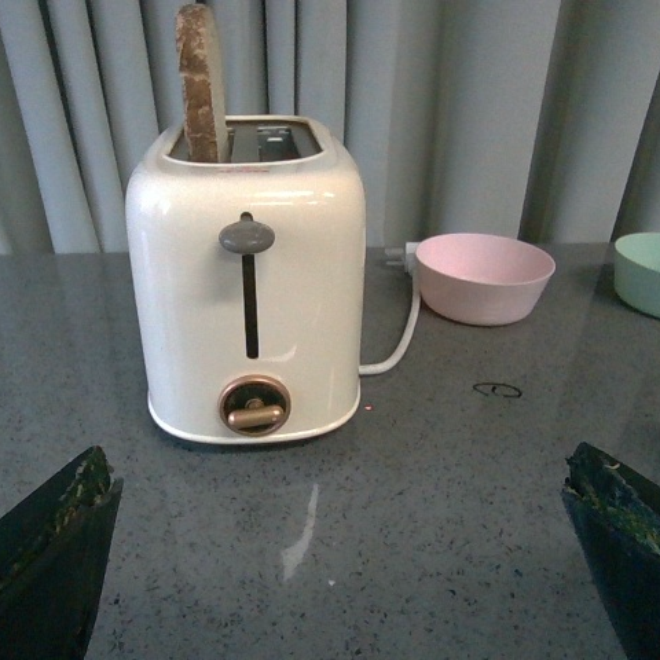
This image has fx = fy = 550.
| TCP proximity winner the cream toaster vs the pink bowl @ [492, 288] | The cream toaster |
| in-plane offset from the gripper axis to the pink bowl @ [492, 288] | Right by 15.8 cm / down by 11.1 cm |
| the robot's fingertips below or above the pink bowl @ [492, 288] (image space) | Below |
